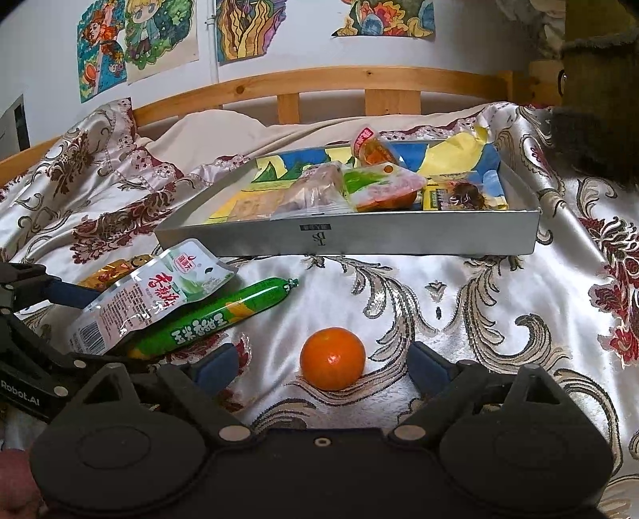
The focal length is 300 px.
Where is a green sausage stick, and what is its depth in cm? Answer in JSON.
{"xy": [200, 319], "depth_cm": 18.3}
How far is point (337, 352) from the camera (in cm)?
14.3
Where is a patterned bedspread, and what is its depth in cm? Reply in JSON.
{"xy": [562, 307], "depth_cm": 15.3}
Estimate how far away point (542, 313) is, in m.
0.155
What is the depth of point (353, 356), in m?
0.142
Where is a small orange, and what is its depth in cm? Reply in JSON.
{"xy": [334, 355], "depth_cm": 14.2}
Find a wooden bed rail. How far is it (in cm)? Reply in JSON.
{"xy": [391, 89], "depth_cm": 52.5}
